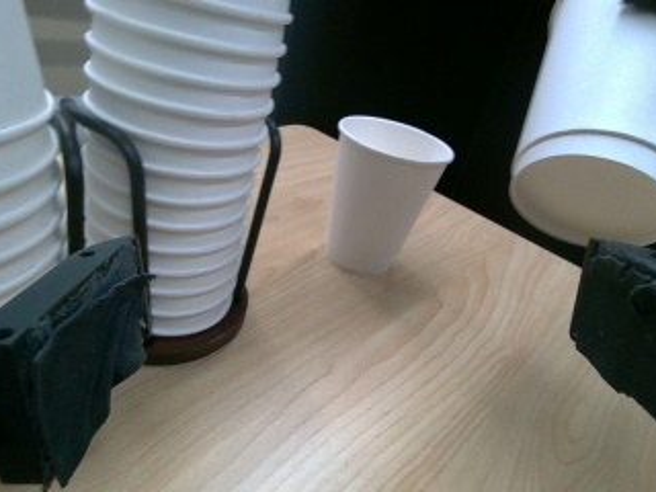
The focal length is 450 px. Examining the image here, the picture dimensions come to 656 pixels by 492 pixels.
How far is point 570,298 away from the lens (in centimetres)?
42.3

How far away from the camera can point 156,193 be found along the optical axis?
0.651ft

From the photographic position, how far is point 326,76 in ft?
4.623

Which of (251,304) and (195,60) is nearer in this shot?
(195,60)

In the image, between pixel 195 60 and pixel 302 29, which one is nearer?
pixel 195 60

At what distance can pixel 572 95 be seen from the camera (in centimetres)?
17.3

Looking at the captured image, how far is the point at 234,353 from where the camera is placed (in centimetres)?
26.7

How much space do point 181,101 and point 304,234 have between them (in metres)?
0.233

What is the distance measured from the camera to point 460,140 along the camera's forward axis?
122.0cm

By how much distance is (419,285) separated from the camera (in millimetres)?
377

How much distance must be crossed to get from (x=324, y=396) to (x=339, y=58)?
1281mm

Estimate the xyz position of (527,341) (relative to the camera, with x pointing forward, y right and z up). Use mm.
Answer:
(347, 154, -74)

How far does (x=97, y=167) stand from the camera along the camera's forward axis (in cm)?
20.0

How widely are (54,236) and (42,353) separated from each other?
0.132m

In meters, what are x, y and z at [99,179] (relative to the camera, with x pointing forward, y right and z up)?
(0.201, -0.106, 0.031)

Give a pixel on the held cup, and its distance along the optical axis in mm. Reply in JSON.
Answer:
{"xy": [634, 124], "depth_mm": 158}

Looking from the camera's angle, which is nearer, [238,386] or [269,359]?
[238,386]

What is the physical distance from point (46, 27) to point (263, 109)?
1.501 meters
